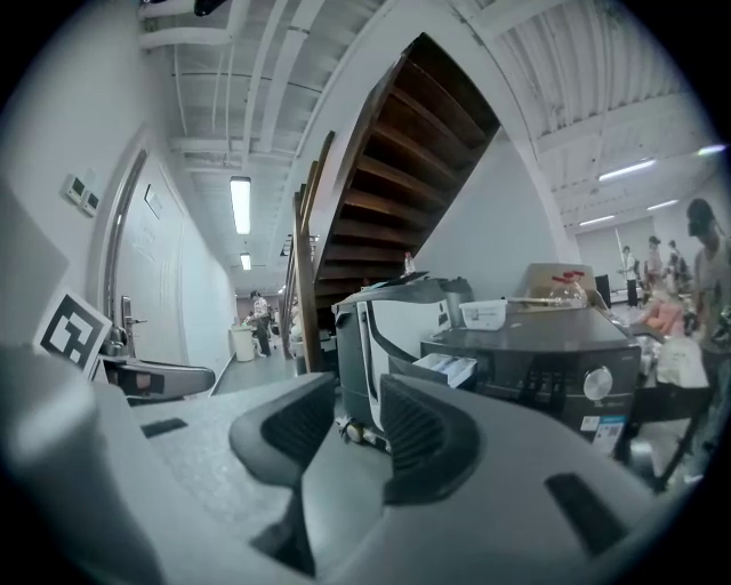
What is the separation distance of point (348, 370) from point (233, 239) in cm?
320.2

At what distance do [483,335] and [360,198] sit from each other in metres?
1.26

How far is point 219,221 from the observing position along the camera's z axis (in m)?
2.13

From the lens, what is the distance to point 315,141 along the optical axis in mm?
1105

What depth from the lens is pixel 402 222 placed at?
64.93 inches

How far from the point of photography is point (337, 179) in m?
1.13

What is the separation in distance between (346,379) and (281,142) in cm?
203.2

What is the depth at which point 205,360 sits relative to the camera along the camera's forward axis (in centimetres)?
200.6

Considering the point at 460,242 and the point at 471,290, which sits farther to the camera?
the point at 460,242

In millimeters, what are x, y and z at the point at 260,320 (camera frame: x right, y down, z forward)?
(-2238, 635, 3632)

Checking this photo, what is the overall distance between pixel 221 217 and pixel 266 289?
85.71 inches

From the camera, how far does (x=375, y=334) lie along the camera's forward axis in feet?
2.88

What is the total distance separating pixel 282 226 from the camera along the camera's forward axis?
2.55 metres

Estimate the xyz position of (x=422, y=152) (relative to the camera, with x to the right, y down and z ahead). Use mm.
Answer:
(522, -1154, 1138)

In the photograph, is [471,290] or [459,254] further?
[459,254]

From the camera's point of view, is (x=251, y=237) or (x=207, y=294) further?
(x=251, y=237)

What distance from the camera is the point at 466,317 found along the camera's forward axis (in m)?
0.57

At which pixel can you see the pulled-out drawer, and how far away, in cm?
[446,367], 42.8 cm
